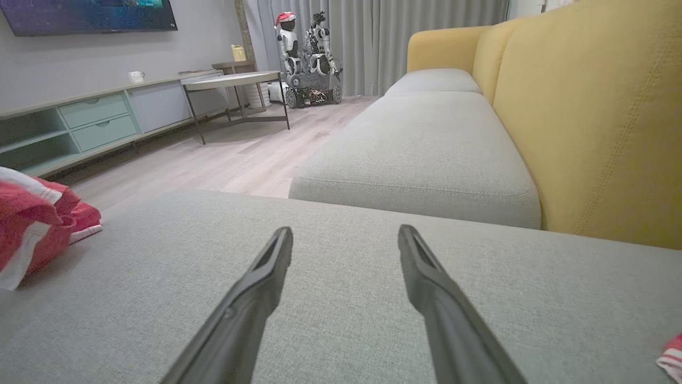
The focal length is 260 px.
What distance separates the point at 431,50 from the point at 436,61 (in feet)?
0.354

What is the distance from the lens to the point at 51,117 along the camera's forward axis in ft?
4.999

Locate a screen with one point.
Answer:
(90, 13)

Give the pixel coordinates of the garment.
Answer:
(32, 224)

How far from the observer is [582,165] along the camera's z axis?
1.400 ft

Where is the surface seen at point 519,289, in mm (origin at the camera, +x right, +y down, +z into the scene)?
(172, 73, 249)

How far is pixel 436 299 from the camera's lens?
0.076 m

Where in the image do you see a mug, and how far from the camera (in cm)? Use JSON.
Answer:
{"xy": [136, 76], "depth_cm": 198.2}

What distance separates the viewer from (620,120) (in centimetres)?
35.4

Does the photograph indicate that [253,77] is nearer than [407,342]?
No

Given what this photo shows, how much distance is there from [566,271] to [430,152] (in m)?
0.407

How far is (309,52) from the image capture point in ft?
10.435

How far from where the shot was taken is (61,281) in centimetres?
32.1

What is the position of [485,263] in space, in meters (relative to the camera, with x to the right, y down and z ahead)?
(0.156, 0.054, 0.284)

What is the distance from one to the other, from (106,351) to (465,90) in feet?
5.485

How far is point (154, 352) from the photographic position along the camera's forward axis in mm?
227

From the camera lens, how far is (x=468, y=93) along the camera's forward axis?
1.245m

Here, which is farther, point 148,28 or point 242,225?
point 148,28

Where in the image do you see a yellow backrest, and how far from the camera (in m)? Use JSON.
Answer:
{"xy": [586, 122], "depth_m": 0.420}

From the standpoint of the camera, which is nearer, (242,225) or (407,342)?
(407,342)

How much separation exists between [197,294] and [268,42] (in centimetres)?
424.4
